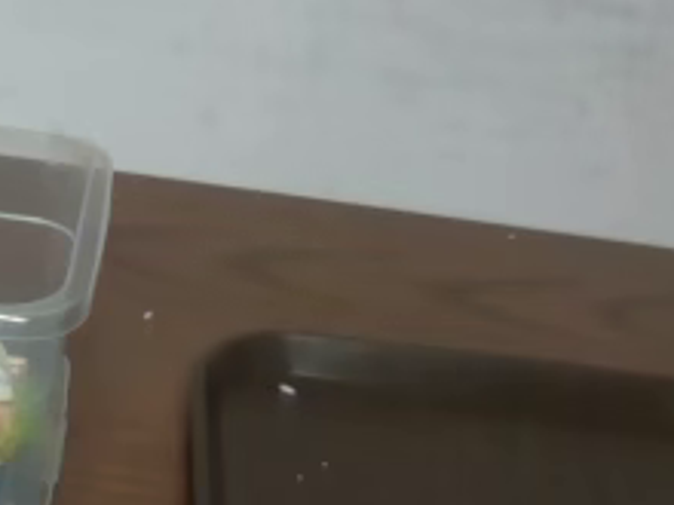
For point x=623, y=87 versus point x=274, y=286, the deeper object is point x=623, y=87.
In this image, the depth of point x=369, y=19 is roughly 58.4 cm.
From where the picture was taken, point x=366, y=105 is about 60.5 cm away.
Between point x=381, y=365 and point x=412, y=197, the lens is nearest to point x=381, y=365.
The camera is separated from point x=173, y=249 by 52.4 cm.
distance from point x=366, y=105 to point x=369, y=19 is roughly 5.0 cm
